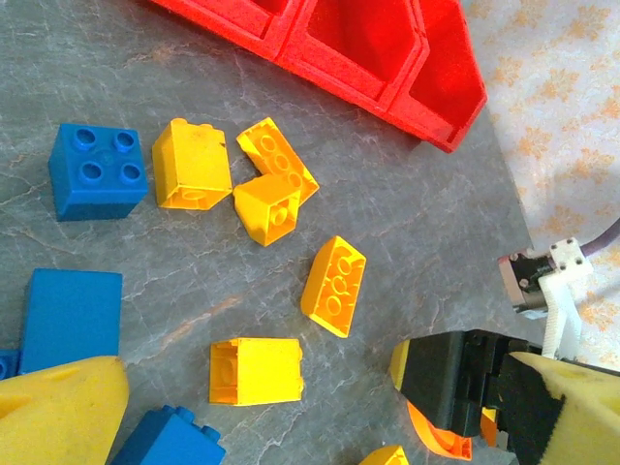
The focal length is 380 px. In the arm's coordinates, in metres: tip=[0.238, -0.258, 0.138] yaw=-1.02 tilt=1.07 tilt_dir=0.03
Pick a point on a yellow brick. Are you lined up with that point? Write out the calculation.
Yellow brick: pixel (257, 370)
Where the gripper would land if lowered straight down: (135, 388)
Gap right in the image ≈ 0.047 m
Gap up in the image ≈ 0.008 m
Image right, in the arm's axes = (cos(yaw), sin(yaw)) = (cos(-1.02), sin(-1.02)) = (0.523, -0.852)
Image up, in the arm's axes = (-sin(yaw), cos(yaw)) = (0.852, 0.523)
Move = gap right × image right + gap up × image up = 0.047 × (0.523, -0.852) + 0.008 × (0.852, 0.523) = (0.031, -0.036) m
Goal = tip + move = (0.238, -0.258) + (0.031, -0.036) = (0.269, -0.294) m
Length of the move = √(0.031² + (-0.036)²) = 0.048 m
Lined up (within 0.02 m)? 0.048 ≥ 0.02, so no
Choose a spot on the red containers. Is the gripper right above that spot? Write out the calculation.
Red containers: pixel (368, 44)
Where the gripper would land if lowered straight down: (135, 388)
Gap right in the image ≈ 0.153 m
Gap up in the image ≈ 0.310 m
Image right, in the arm's axes = (cos(yaw), sin(yaw)) = (cos(-1.02), sin(-1.02)) = (0.523, -0.852)
Image up, in the arm's axes = (-sin(yaw), cos(yaw)) = (0.852, 0.523)
Move = gap right × image right + gap up × image up = 0.153 × (0.523, -0.852) + 0.310 × (0.852, 0.523) = (0.344, 0.032) m
Goal = tip + move = (0.238, -0.258) + (0.344, 0.032) = (0.582, -0.226) m
Length of the move = √(0.344² + 0.032²) = 0.345 m
Lined up (within 0.02 m)? 0.345 ≥ 0.02, so no
